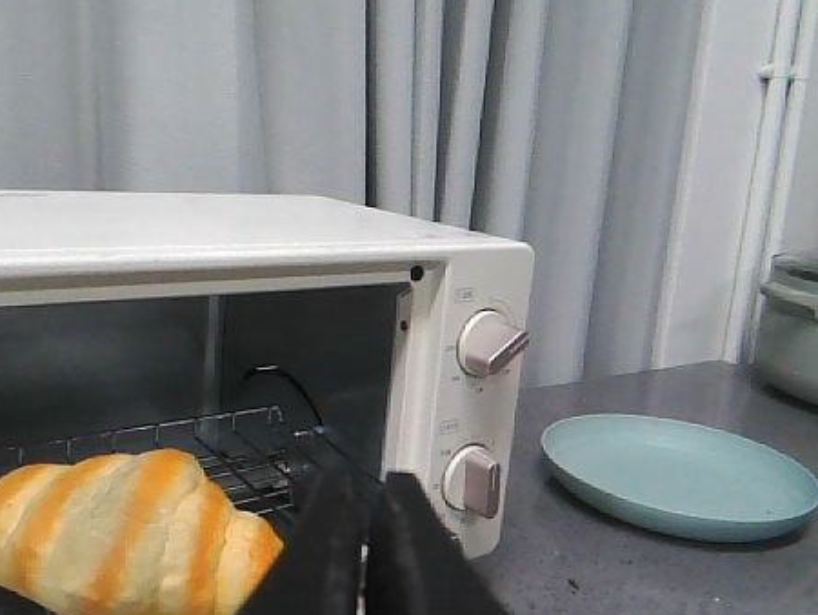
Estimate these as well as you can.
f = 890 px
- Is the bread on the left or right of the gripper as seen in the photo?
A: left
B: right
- A
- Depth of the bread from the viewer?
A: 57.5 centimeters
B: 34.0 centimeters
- B
